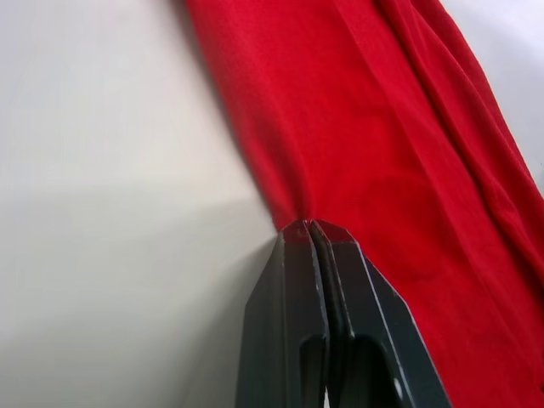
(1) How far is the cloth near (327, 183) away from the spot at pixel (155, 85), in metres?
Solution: 0.059
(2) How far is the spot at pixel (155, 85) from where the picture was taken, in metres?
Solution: 0.094
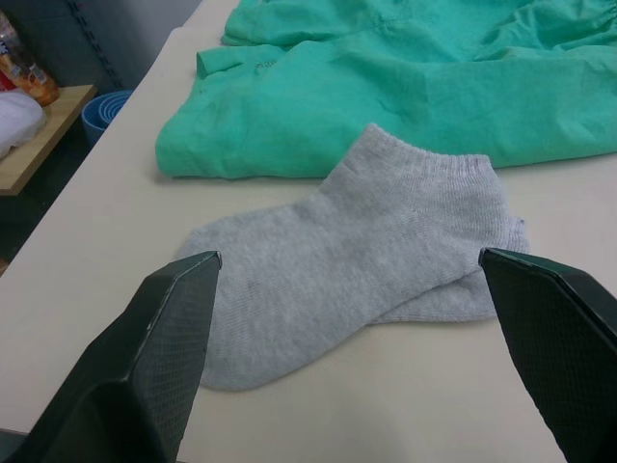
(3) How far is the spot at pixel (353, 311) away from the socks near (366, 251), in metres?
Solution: 0.029
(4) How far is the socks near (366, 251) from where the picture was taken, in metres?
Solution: 0.166
